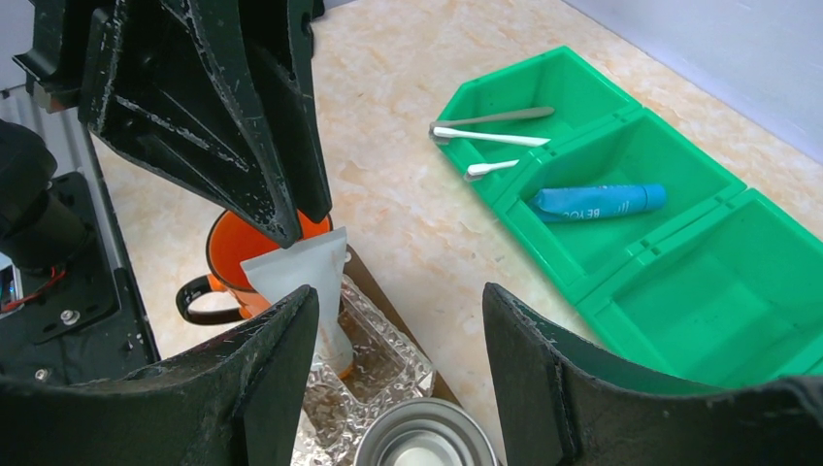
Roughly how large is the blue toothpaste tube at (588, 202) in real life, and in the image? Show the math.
Physical span ≈ 14.1 cm
Opposite edges: (530, 206), (666, 199)
Apparent span = √((666 − 530)² + (206 − 199)²) = 136 px
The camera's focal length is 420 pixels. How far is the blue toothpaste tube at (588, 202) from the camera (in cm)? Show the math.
Distance from the camera = focal length × physical span ÷ apparent span = 420 × 14.1 ÷ 136 = 43.5 cm
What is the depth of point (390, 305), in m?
0.36
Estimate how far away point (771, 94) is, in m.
0.51
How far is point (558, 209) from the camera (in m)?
0.41
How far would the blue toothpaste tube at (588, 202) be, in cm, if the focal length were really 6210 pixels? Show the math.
Distance from the camera = focal length × physical span ÷ apparent span = 6210 × 14.1 ÷ 136 = 643.8 cm
